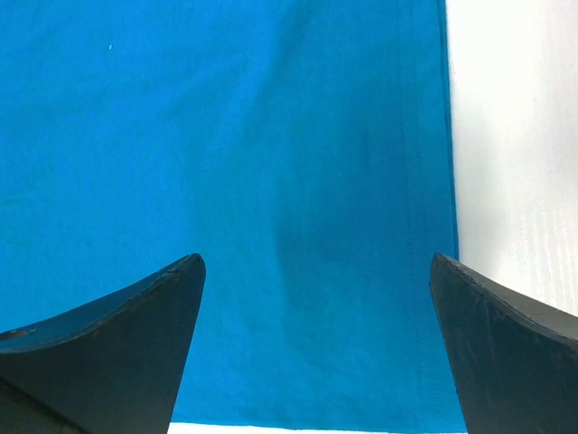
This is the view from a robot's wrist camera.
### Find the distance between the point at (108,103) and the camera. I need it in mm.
227 mm

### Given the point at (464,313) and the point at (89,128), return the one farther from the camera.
the point at (89,128)

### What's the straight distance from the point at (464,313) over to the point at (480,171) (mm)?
87 mm

